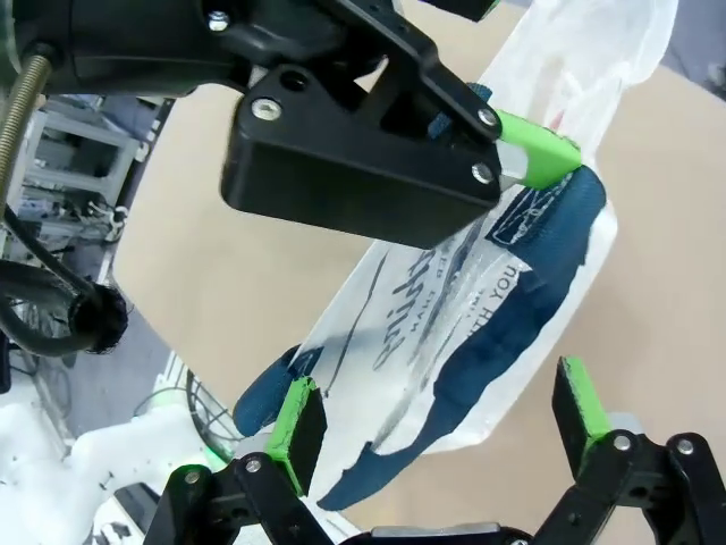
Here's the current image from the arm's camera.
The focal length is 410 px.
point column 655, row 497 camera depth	74 mm
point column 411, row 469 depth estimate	394 mm
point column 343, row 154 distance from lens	85 mm
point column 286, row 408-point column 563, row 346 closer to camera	point column 286, row 408
